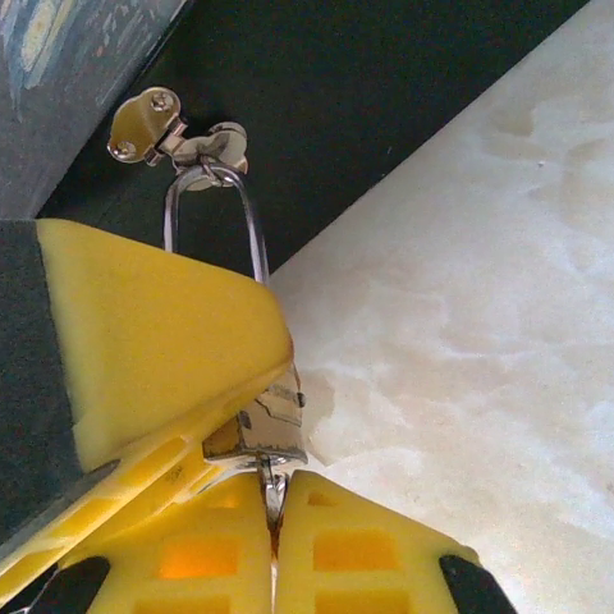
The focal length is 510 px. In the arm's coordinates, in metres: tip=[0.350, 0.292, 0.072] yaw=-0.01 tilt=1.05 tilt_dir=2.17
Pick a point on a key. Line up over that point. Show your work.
Key: pixel (270, 476)
Spot straight below the gripper: (268, 502)
Error right in the picture ≈ 0.006 m
Error up in the picture ≈ 0.004 m
Picture right, in the arm's axes = (cos(yaw), sin(yaw)) = (cos(-0.01), sin(-0.01)) = (1.000, -0.010)
Picture up, in the arm's axes = (-sin(yaw), cos(yaw)) = (0.010, 1.000)
Move = error right × picture right + error up × picture up = 0.006 × (1.000, -0.010) + 0.004 × (0.010, 1.000) = (0.006, 0.004) m
New position = tip + move = (0.350, 0.292) + (0.006, 0.004) = (0.356, 0.296) m
Length of the move = √(0.006² + 0.004²) = 0.007 m
Lined up before moving (within 0.02 m)? 0.007 < 0.02, so yes
